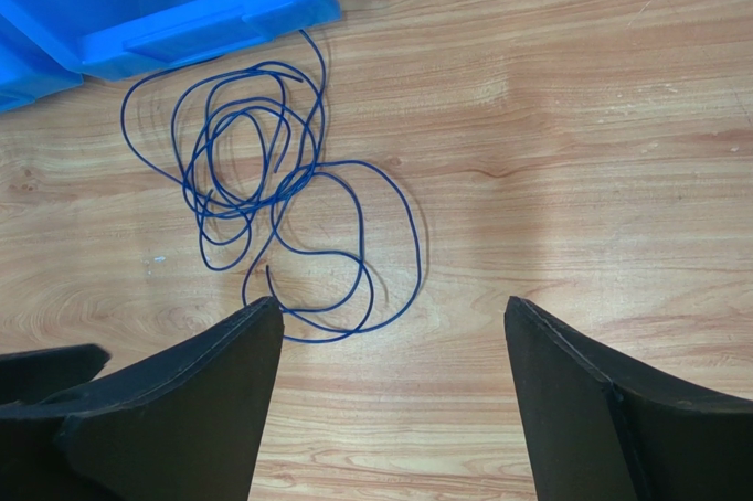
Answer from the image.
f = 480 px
- range to the blue bin at (117, 36) from gripper tips: 22.1 centimetres
